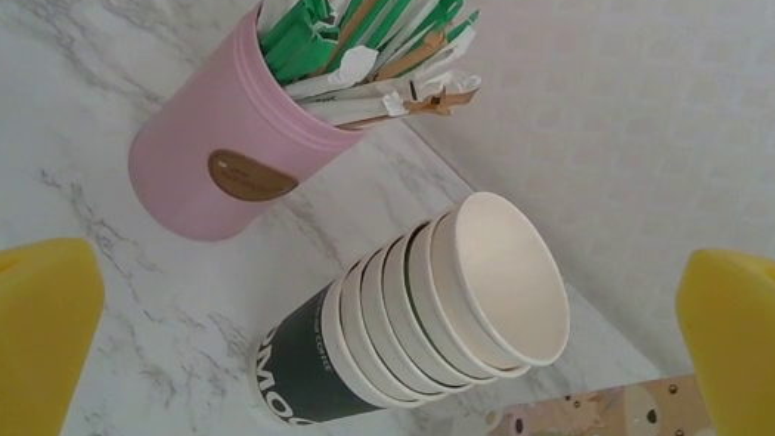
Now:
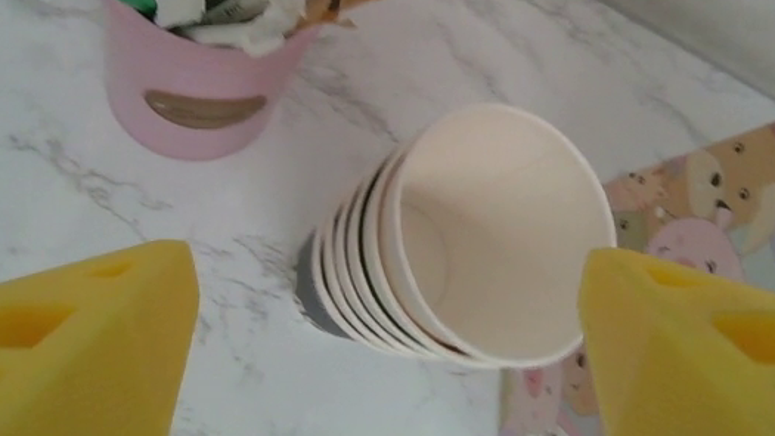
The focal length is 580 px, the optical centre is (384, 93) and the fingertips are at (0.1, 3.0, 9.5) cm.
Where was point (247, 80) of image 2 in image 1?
[304, 157]
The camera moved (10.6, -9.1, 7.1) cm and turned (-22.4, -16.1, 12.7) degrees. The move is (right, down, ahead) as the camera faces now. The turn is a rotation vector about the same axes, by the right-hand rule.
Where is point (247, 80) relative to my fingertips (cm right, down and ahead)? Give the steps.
Match in image 1: (304, 157)
Lens distortion: small
Without the rotation = (304, 157) rotated by (22.4, 16.1, -12.7) degrees = (459, -76)
Parallax in x = 459 - 247 = 212 px
Pixels from centre = 459 - 384 = 75 px
Depth = (focal length * move right - pixels from centre * move ahead) / parallax = (580 * 10.6 - 75 * 7.1) / 212 = (6148 - 532.5) / 212 = 5615.5 / 212 = 26.5 cm
Right of the camera = (x - centre x) * depth / focal length = (247 - 384) * 26.5 / 580 = -6.3 cm
Down from the camera = (y - centre y) * depth / focal length = (80 - 93) * 26.5 / 580 = -0.6 cm
Offset = (right, down, depth) - fingertips = (-6.3, -0.6, 26.5) - (0.1, 3.0, 9.5) = (-6.4, -3.6, 17.0) cm
Between the fingers? no
